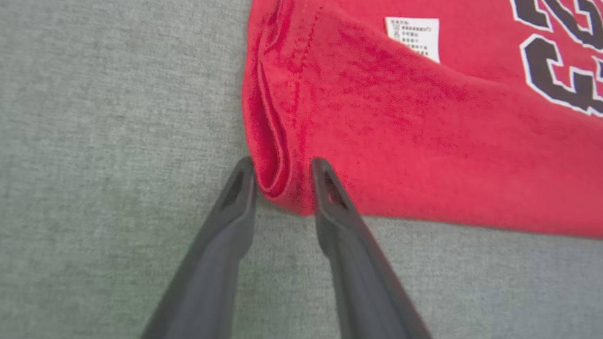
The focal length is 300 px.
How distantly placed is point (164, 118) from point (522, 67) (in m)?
0.172

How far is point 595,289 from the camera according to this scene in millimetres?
144

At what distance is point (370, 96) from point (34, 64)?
12.7cm

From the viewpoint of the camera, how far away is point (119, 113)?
0.103 metres

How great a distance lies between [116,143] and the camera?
101 millimetres

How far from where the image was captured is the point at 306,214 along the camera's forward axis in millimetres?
113

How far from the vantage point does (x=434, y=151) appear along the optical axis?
128 mm

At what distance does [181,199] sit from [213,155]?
1.9cm

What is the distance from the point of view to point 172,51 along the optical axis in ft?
0.366

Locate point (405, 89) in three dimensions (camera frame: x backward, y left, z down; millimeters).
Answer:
(-126, -44, -34)

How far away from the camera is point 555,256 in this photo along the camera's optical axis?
0.141m

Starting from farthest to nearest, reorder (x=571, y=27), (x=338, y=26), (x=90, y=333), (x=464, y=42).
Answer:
(x=571, y=27), (x=464, y=42), (x=338, y=26), (x=90, y=333)

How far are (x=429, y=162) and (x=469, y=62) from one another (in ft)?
0.189

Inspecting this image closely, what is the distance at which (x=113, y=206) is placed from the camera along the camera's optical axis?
0.322 ft

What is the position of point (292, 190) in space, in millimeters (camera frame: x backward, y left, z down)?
(-107, 3, 8)

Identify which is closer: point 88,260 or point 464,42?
point 88,260

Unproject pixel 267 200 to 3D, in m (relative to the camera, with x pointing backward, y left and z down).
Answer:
(-0.111, 0.013, 0.011)

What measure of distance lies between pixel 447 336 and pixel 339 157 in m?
0.083

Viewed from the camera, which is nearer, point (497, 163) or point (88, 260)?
point (88, 260)

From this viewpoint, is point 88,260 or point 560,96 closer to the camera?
point 88,260

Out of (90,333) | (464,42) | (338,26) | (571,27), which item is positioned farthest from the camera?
(571,27)

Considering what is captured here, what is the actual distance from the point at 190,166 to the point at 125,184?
2.2 centimetres

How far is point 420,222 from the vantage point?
12.7 centimetres
